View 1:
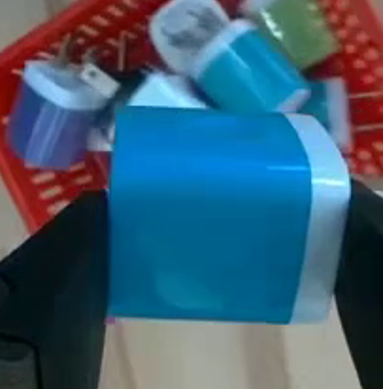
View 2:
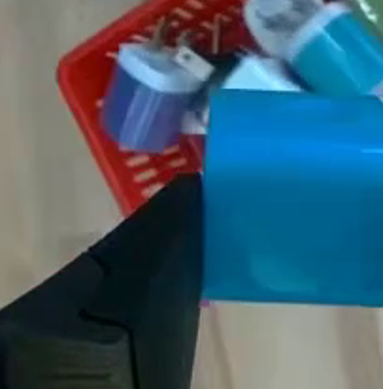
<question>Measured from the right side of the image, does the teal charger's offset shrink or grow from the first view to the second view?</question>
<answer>Shrink.</answer>
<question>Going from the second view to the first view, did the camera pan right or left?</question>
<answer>Right.</answer>
